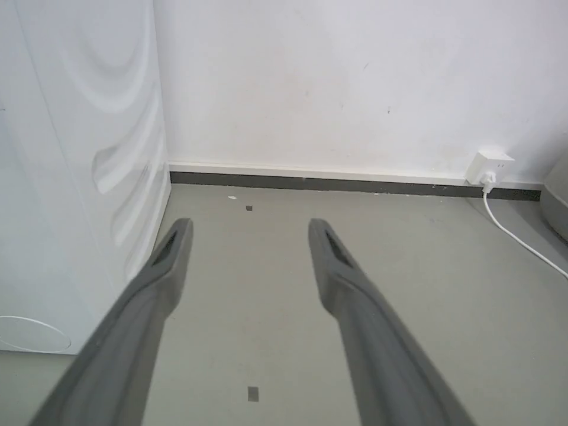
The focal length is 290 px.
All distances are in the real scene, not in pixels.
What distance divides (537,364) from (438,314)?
0.178 meters

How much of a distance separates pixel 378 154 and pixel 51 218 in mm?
785

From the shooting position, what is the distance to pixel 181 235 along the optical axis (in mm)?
96

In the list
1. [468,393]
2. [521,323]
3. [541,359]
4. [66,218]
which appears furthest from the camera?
[521,323]

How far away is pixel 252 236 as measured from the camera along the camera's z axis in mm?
707

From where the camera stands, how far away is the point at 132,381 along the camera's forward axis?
0.056 m

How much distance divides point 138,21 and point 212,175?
420 mm

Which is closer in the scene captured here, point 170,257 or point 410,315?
point 170,257

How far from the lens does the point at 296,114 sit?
73.8cm

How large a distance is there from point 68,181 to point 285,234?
0.523m

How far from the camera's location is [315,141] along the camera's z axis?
2.600 feet

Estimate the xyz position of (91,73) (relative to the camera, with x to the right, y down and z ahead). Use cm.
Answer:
(-21.5, -15.8, 29.7)

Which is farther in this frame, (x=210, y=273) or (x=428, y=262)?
(x=428, y=262)

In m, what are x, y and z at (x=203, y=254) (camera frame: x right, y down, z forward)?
(-0.181, 0.092, 0.641)

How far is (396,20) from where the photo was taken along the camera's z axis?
2.099ft

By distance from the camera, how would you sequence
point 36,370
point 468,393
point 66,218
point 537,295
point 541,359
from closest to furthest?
1. point 66,218
2. point 36,370
3. point 468,393
4. point 541,359
5. point 537,295

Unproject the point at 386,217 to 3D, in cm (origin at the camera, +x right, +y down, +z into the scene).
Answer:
(27.6, 1.1, 84.1)

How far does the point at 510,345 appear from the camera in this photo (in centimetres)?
59.5

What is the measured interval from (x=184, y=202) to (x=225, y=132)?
0.212 m

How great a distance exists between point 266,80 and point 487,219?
28.98 inches

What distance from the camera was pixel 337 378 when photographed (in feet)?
1.626

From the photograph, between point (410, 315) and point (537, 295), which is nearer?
point (410, 315)

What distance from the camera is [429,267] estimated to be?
723 millimetres
